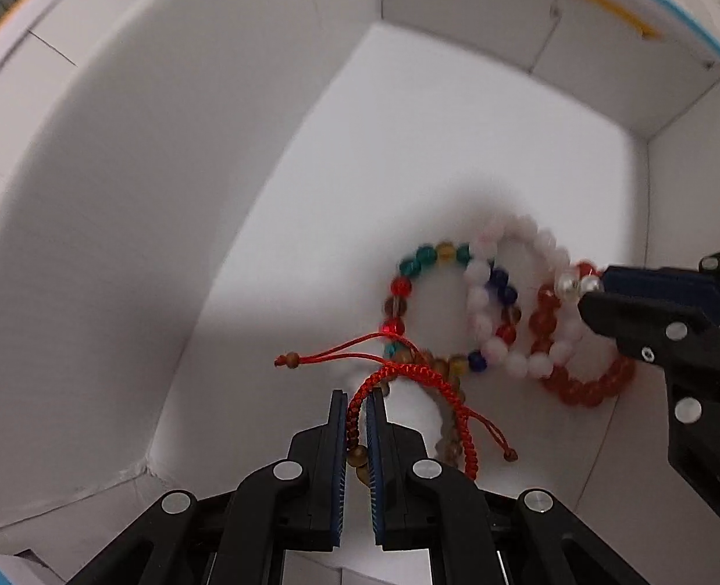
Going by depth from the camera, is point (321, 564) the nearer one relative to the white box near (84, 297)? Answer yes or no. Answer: No.
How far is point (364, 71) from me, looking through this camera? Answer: 195 mm.
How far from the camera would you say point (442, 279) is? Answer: 164 mm.
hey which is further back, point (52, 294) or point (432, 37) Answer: Point (432, 37).
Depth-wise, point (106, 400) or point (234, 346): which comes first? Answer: Point (106, 400).
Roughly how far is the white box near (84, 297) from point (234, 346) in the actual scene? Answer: 82 mm.
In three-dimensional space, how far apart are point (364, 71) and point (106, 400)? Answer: 224 mm.
